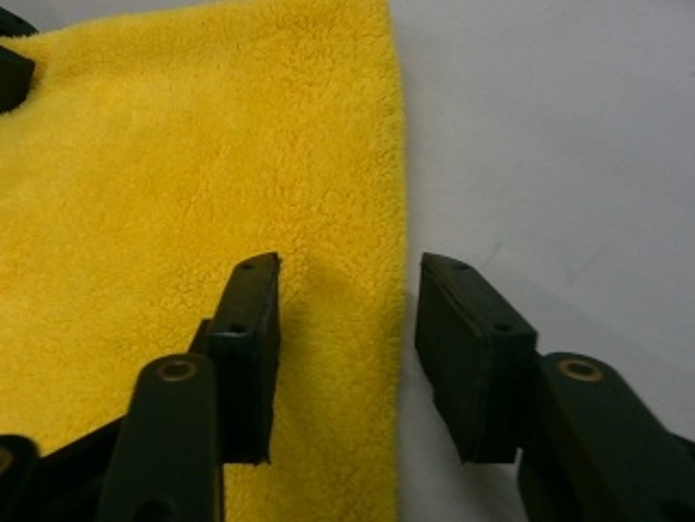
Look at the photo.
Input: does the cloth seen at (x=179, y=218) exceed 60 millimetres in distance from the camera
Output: Yep
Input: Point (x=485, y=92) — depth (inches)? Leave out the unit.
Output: 6
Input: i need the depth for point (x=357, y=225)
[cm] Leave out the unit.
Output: 12
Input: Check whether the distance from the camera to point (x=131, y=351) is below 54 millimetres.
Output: Nope
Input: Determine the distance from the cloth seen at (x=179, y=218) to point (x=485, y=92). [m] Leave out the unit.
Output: 0.10
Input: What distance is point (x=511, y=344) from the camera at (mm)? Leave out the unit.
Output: 69
